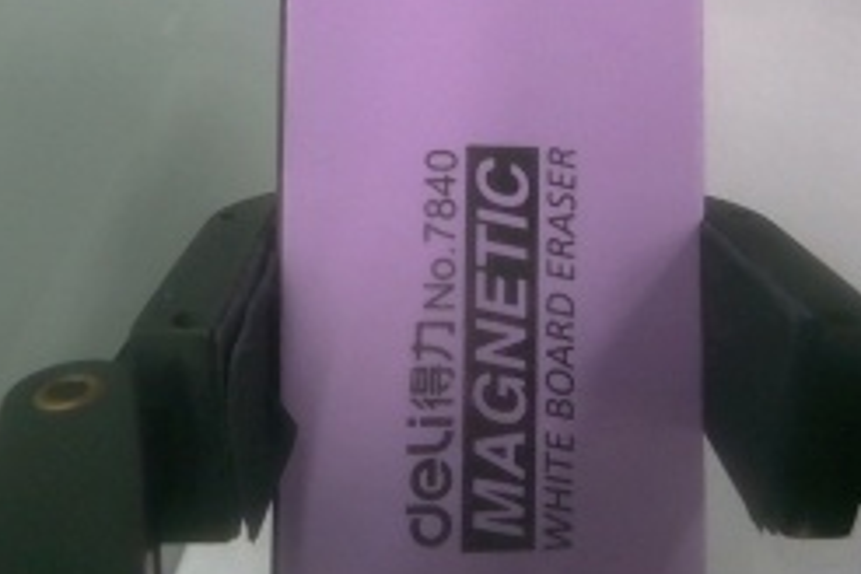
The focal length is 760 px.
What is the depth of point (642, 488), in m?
0.081
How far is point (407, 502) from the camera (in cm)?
7.8
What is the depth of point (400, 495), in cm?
7.8
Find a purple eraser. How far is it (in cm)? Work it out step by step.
Position in the image: (491, 498)
Opposite edges: (281, 252), (698, 252)
Size in the image = 698 - 281 = 417 px
Actual size: about 4.5 cm
Distance = focal length * actual size / size in the image = 760 * 4.5 / 417 = 8.2 cm
